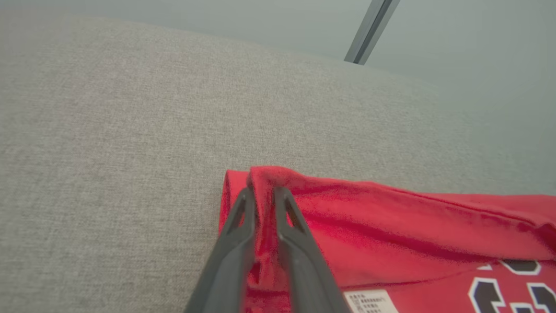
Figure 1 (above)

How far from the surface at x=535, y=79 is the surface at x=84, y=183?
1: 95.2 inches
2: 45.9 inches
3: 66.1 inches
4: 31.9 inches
2

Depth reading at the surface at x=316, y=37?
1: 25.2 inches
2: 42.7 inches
1

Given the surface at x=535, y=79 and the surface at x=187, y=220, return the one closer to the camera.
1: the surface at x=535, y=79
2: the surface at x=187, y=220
2

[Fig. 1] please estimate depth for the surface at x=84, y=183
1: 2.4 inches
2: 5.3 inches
2

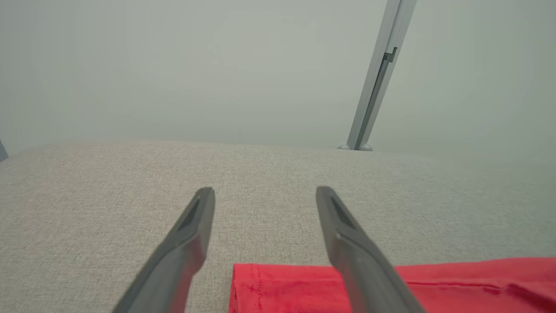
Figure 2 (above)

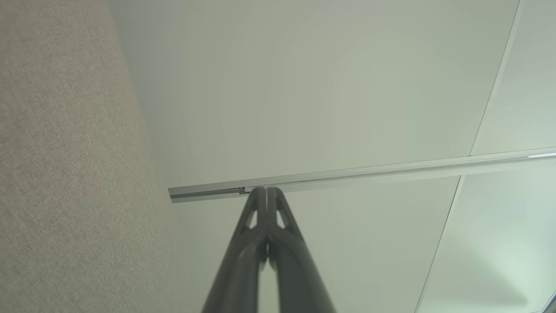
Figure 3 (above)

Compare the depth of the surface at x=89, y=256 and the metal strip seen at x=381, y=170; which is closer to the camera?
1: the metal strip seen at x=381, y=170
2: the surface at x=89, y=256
2

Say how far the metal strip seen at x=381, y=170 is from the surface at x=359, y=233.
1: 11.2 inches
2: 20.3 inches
1

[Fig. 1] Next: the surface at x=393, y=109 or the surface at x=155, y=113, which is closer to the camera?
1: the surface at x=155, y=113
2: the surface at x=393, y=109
1

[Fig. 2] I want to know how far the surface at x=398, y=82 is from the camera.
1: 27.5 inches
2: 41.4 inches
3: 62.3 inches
1

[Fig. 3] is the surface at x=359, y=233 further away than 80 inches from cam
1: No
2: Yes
1

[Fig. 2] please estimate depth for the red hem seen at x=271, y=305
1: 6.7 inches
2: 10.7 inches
1

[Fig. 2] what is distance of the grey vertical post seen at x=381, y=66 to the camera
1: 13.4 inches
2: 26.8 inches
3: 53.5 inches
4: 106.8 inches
2

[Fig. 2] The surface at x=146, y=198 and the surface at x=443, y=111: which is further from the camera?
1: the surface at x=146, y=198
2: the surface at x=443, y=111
2

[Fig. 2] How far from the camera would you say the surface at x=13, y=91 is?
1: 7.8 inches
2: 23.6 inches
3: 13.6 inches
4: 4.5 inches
2

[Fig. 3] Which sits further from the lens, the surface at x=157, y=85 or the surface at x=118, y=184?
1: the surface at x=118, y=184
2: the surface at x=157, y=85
2

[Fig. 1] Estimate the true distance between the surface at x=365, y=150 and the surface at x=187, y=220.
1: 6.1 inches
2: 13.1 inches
1

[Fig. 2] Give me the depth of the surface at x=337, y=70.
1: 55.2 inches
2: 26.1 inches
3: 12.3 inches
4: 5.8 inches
2

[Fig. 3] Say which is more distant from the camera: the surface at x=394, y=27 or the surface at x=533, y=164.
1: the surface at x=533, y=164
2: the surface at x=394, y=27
1

